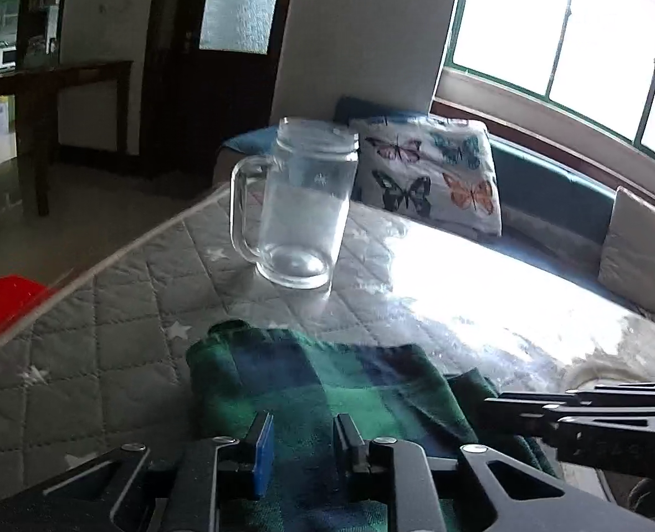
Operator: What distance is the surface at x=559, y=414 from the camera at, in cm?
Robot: 16.7 centimetres
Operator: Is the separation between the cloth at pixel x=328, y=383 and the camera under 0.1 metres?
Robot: no
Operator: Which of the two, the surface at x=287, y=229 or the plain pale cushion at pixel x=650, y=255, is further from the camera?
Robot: the plain pale cushion at pixel x=650, y=255
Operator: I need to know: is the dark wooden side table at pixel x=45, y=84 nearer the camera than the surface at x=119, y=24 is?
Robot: yes
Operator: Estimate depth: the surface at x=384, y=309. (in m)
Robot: 0.393 metres
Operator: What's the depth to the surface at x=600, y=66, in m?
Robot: 2.094 metres
